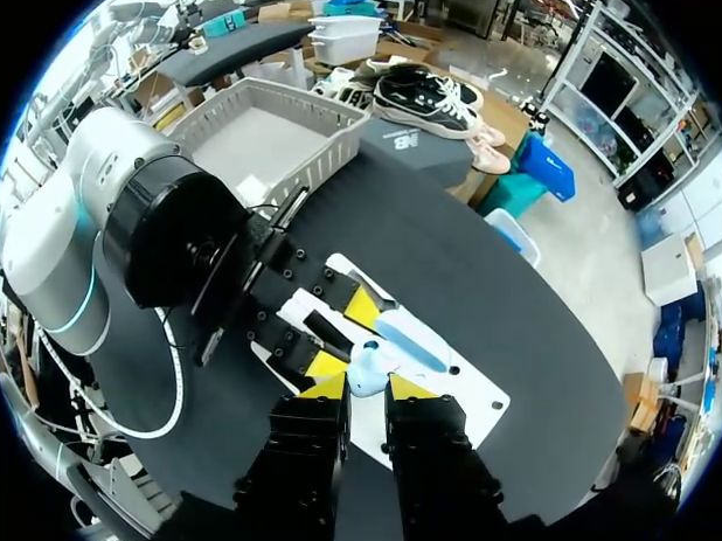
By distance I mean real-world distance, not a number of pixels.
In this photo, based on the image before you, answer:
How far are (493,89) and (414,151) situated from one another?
7.498 ft

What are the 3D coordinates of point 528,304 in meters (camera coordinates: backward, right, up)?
(-0.292, 0.240, -0.046)

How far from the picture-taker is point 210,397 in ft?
0.81

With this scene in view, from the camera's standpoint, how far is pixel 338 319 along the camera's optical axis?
27.7cm

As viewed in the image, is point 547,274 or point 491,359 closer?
point 491,359

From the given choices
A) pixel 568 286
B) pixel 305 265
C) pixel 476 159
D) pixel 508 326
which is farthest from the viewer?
pixel 568 286

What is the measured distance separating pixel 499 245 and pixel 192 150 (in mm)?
603

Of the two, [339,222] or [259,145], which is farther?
[259,145]

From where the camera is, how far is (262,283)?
0.975 ft

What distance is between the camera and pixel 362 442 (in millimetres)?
230

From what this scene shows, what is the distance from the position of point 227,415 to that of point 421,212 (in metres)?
0.38

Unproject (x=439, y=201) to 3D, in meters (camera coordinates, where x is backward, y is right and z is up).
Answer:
(-0.344, 0.116, 0.104)

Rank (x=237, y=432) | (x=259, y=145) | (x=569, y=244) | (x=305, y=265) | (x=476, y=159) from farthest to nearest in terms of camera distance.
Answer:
(x=569, y=244)
(x=476, y=159)
(x=259, y=145)
(x=237, y=432)
(x=305, y=265)

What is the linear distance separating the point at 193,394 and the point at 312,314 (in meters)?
0.21

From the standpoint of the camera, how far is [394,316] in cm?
12.2

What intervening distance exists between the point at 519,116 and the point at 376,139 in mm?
855

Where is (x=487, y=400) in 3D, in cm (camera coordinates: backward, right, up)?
(-24.3, 15.5, -15.8)

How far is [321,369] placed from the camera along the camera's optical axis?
133 millimetres

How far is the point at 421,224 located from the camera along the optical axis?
12.97 inches

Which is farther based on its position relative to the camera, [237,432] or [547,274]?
[547,274]

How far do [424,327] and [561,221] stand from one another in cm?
179.0

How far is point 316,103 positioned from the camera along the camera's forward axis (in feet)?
1.10

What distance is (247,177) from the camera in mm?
360
